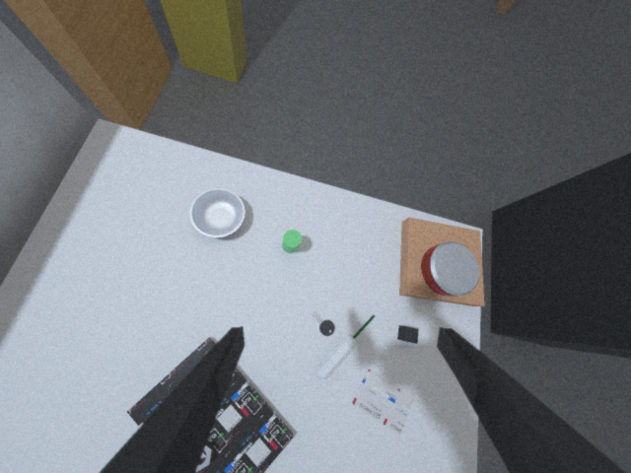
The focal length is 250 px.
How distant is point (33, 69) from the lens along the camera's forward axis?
336 millimetres

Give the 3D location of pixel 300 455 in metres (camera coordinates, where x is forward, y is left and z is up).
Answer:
(0.347, 0.021, -0.300)

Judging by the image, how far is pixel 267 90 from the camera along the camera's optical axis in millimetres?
1617

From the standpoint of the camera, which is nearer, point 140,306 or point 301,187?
point 140,306

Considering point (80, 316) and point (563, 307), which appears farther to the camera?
point (563, 307)

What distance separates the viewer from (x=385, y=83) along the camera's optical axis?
180.7 centimetres

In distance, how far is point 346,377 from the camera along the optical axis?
383mm

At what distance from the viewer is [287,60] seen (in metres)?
1.706

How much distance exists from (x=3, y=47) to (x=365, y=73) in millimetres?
1905

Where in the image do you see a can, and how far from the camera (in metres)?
(450,269), 0.391 metres

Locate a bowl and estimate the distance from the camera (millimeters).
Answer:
(217, 213), 410 millimeters

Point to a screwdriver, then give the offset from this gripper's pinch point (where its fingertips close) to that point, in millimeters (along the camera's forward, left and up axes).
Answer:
(338, 354), offset (238, -21, -120)

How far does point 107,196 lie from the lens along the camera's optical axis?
1.283ft

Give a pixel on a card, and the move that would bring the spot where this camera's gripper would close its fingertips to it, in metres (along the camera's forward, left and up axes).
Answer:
[384,401], offset (0.249, -0.090, -0.196)

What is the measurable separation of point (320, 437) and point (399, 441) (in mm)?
119

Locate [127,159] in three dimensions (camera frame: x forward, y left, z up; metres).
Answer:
(0.411, 0.304, 0.125)

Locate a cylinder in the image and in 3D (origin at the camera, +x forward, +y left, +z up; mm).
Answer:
(291, 240), at (377, 36, -7)

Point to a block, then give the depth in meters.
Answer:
(408, 334), 0.394 meters

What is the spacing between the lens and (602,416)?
1.437m

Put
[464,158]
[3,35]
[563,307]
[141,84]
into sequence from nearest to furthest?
[3,35], [563,307], [141,84], [464,158]

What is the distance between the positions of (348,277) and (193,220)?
259 millimetres

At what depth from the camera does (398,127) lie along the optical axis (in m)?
1.723

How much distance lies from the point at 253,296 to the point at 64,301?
25.1 centimetres
